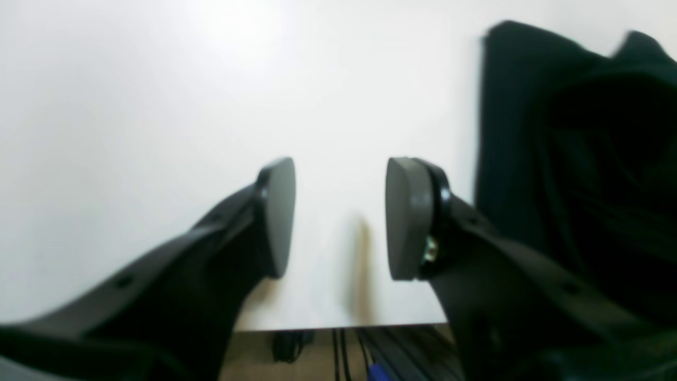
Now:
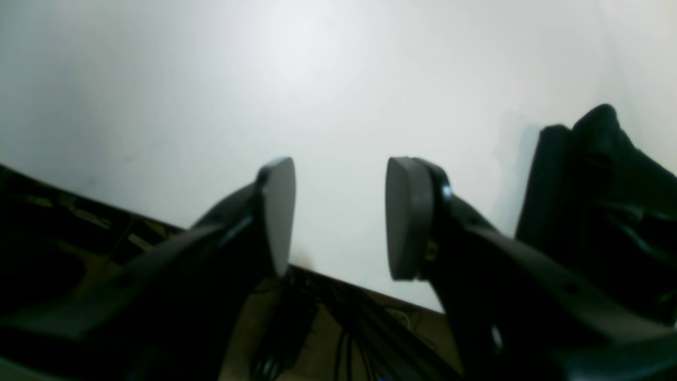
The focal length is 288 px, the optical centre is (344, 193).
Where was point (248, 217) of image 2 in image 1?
on the gripper
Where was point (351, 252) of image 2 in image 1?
hidden
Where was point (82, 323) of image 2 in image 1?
on the gripper
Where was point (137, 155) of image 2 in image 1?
out of view
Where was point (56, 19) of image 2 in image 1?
out of view
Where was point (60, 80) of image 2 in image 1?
out of view
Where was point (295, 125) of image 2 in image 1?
[56, 138]
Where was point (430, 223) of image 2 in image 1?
on the gripper
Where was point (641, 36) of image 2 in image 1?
out of view
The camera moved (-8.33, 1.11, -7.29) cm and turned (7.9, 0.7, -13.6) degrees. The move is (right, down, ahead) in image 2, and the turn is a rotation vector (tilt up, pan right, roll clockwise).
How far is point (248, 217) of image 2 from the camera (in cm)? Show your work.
In image 1: it moves with the camera, so can't triangulate
Depth ≈ 8.5 cm
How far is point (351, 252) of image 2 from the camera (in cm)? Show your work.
In image 1: hidden, so can't triangulate
Depth ≈ 20.9 cm
